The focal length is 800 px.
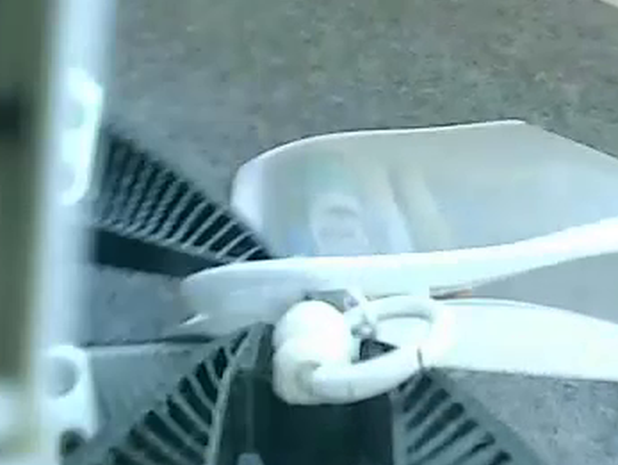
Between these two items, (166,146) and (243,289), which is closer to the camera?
(243,289)

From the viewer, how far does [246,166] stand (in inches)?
13.76

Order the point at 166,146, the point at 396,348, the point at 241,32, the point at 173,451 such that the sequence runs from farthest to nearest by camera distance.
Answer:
the point at 241,32, the point at 166,146, the point at 396,348, the point at 173,451

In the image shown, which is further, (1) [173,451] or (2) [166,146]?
(2) [166,146]

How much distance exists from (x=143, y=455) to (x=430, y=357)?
0.043 metres

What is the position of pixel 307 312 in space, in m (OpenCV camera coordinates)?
(0.000, 0.012, 0.126)

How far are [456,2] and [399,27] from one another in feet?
0.158

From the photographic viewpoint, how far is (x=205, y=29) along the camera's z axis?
0.414m

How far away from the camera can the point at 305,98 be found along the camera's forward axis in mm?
387

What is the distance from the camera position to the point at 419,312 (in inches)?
5.18

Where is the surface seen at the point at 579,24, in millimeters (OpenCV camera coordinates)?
(159, -123, 460)

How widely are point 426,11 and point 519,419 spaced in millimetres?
253

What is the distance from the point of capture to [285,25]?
42.4cm

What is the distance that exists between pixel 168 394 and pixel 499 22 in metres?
0.391

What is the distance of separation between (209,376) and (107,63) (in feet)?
0.992

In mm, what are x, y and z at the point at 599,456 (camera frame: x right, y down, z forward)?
(101, 78, 277)

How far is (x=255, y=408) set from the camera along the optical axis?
0.120m

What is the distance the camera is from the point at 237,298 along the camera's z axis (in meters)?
0.163

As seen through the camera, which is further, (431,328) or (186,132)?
(186,132)

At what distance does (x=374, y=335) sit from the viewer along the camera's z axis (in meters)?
0.127

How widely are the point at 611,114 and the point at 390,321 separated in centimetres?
31.9

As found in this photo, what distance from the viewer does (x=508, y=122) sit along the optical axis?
1.242 ft

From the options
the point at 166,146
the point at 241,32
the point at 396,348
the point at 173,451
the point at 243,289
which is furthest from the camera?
the point at 241,32
